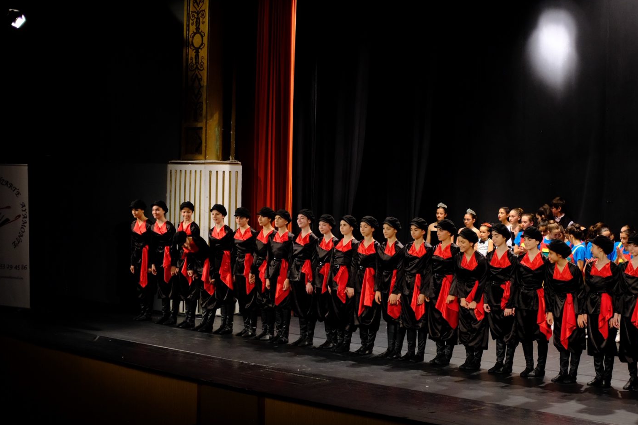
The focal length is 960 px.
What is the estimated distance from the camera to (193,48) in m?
10.9

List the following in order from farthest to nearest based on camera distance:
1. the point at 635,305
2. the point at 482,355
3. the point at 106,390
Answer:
the point at 482,355 > the point at 635,305 > the point at 106,390

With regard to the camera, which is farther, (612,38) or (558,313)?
(612,38)

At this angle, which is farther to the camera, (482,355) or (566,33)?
(566,33)

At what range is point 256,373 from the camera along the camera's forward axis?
7775 mm

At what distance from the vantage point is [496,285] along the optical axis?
7.72m

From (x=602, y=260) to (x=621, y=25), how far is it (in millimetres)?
4690

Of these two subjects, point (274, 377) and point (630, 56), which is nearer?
point (274, 377)

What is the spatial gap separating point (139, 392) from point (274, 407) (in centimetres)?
101

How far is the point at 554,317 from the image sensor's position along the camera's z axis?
292 inches

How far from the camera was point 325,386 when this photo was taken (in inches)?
288

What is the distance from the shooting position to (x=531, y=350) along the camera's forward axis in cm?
782

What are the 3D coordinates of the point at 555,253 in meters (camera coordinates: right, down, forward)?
(1.81, 0.32, 7.33)

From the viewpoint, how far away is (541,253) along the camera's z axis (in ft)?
24.9

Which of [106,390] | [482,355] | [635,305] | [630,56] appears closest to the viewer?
[106,390]

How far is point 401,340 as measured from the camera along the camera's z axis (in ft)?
27.9

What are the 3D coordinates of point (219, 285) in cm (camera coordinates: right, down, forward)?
(-99, 72, 960)

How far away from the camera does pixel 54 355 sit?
572cm

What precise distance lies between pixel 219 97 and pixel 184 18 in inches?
40.9

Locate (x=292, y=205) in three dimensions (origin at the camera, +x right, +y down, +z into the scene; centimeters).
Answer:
(-32, -9, 1194)

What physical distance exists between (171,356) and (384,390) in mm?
2153

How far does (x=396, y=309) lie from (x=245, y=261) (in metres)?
1.74

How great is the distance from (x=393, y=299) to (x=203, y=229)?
3.37m
